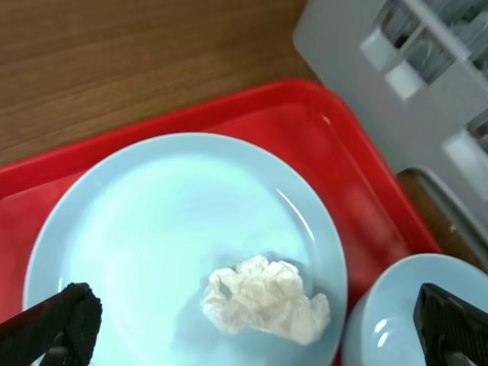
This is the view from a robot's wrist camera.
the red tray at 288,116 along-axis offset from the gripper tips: 7.8 inches.
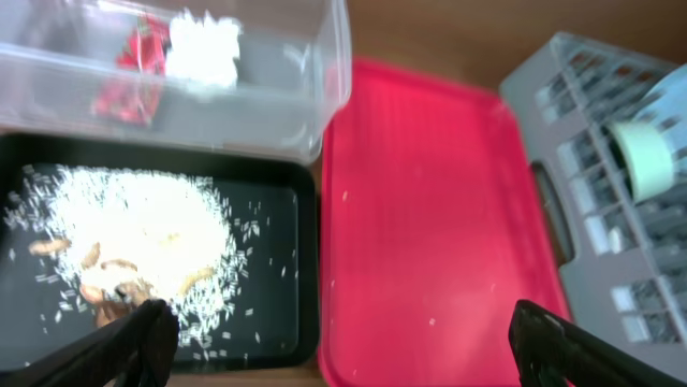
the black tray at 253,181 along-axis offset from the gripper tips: 10.2 inches.
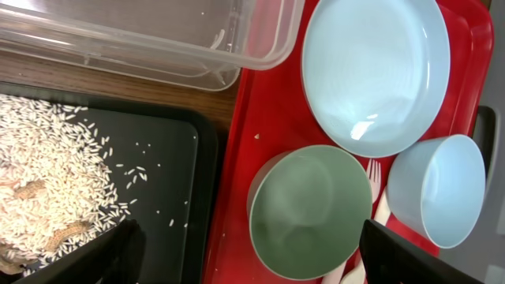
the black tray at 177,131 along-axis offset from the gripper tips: 5.0 inches.
